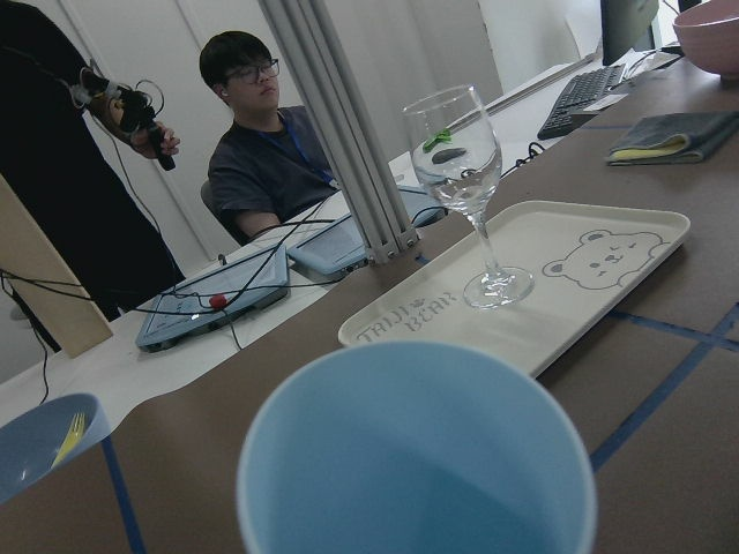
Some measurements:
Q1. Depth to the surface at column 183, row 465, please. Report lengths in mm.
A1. 473 millimetres

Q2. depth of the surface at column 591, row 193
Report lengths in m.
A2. 0.645 metres

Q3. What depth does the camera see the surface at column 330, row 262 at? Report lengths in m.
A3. 0.936 metres

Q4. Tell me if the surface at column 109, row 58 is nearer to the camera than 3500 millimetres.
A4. yep

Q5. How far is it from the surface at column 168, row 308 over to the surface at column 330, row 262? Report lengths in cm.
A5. 34.5 centimetres

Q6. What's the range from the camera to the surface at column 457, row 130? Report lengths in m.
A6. 0.445 metres

